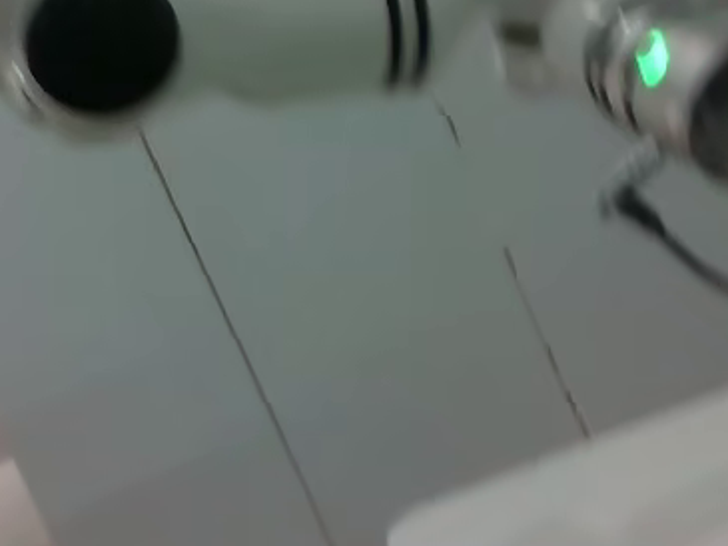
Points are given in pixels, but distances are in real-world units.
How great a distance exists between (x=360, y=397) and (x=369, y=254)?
0.192 metres

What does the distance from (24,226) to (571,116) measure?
0.689 meters

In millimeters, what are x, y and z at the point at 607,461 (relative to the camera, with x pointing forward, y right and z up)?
(691, 136, -106)

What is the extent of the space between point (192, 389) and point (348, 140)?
1.257ft

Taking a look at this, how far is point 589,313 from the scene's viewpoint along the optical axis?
4.948 ft

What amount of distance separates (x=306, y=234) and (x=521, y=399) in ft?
1.133

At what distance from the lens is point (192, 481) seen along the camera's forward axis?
5.214ft

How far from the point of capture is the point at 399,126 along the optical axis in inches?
57.31

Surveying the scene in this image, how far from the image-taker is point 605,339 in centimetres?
151.7

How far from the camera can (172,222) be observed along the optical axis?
4.916 ft

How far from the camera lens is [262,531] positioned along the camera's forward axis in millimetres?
1606

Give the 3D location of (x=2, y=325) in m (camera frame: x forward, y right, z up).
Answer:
(1.542, -0.466, -0.069)

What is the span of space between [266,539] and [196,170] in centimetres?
50.4

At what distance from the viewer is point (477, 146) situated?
4.783 feet

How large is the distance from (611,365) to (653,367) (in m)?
0.050

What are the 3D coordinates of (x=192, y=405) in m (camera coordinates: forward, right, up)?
(1.559, -0.222, -0.172)

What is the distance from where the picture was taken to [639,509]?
24.65 inches

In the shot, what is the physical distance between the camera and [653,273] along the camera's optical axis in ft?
4.876
